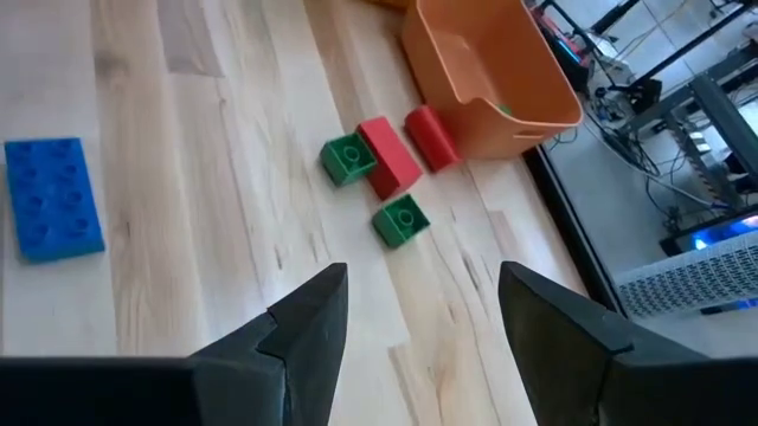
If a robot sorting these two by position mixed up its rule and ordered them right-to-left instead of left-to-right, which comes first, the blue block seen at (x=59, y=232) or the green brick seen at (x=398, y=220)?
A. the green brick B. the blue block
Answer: A
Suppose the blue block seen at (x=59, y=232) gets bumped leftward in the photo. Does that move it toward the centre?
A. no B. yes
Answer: A
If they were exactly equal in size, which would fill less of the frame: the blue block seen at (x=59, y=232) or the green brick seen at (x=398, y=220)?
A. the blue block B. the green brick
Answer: B
